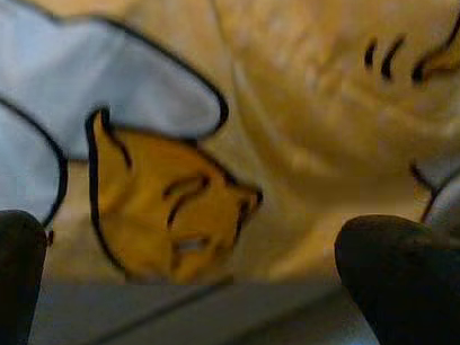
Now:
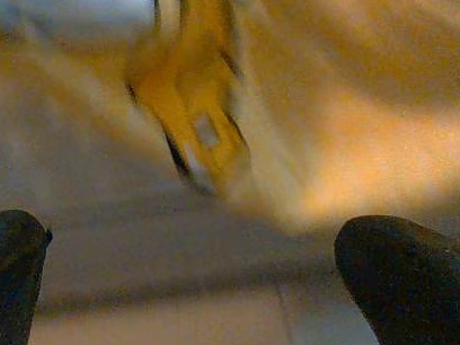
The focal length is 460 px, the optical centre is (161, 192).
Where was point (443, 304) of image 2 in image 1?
on the gripper
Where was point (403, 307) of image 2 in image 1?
on the gripper
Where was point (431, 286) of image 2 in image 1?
on the gripper
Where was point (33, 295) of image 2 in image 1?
on the gripper
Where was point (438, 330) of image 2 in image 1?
on the gripper
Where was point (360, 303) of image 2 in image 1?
on the gripper
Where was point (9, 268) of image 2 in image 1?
on the gripper
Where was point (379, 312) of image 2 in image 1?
on the gripper
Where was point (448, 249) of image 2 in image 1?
on the gripper
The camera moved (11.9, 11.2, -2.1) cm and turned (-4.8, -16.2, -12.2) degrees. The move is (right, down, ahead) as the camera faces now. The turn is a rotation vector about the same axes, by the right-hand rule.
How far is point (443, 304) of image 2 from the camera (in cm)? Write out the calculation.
In image 1: it moves with the camera, so can't triangulate
Depth: about 7.0 cm
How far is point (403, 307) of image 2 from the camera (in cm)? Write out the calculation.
In image 1: it moves with the camera, so can't triangulate
Depth: about 8.1 cm
